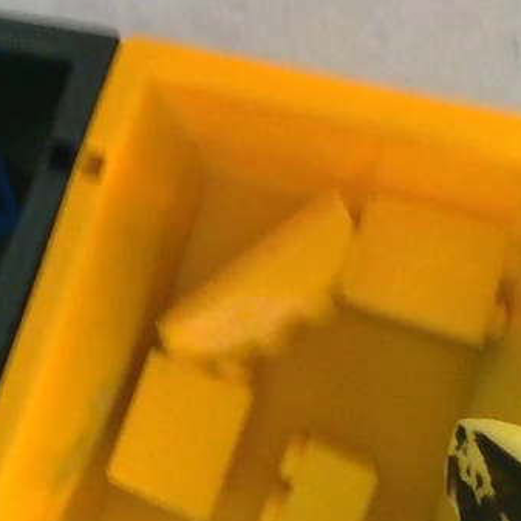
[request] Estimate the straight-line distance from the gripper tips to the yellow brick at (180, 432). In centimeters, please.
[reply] 8.4 centimeters
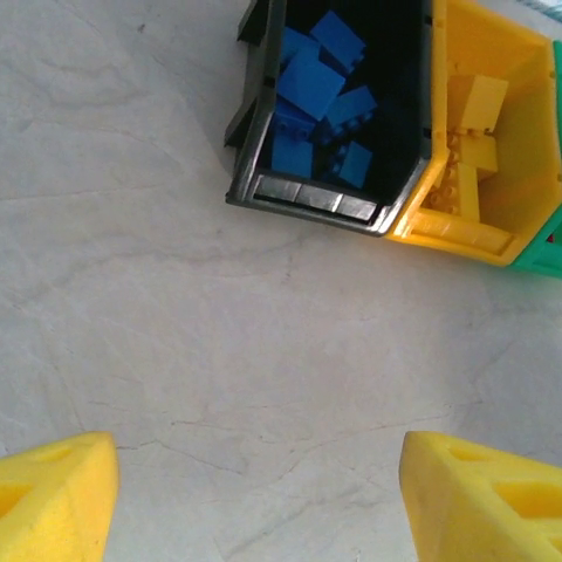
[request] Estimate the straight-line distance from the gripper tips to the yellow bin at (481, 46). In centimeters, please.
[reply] 39.9 centimeters
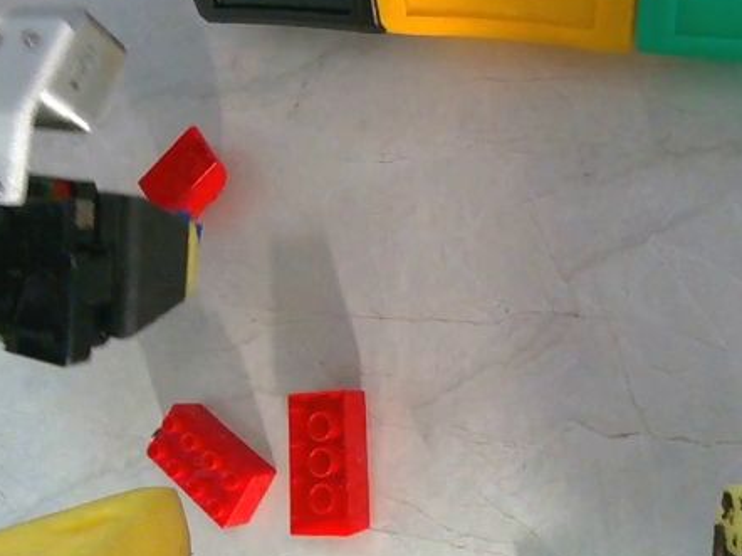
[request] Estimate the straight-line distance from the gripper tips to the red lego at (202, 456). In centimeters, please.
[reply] 26.5 centimeters
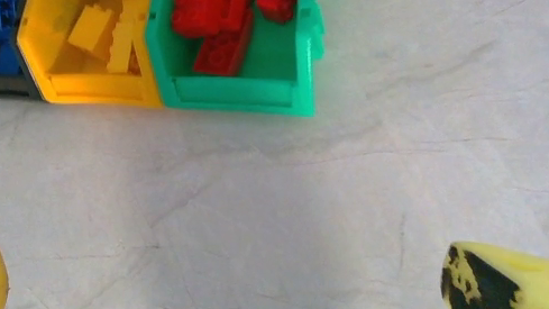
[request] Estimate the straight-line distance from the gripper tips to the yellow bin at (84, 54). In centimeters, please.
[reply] 37.2 centimeters
